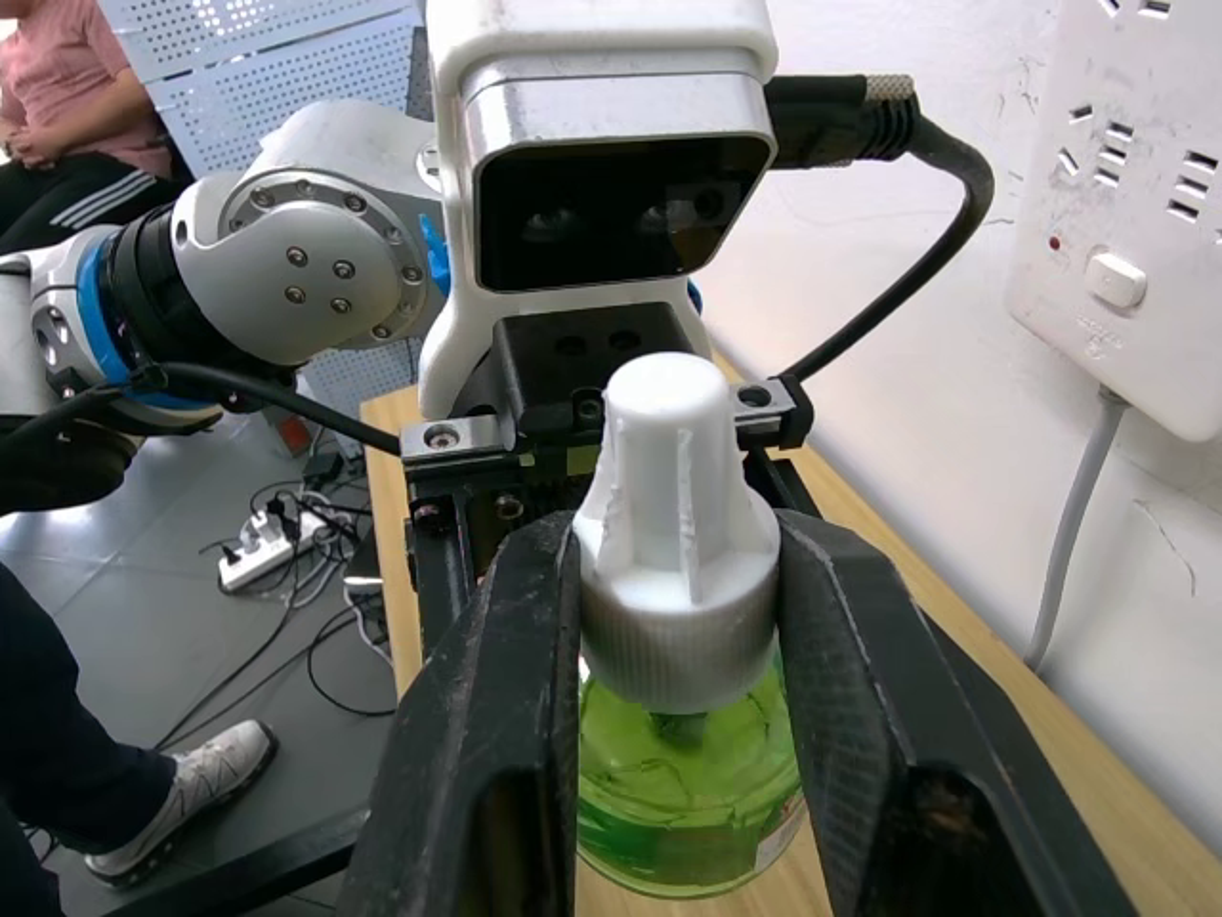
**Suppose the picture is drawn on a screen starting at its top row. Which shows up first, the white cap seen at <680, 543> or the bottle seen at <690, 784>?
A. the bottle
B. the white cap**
B. the white cap

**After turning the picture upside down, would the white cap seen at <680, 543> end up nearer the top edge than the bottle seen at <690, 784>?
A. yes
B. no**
B. no

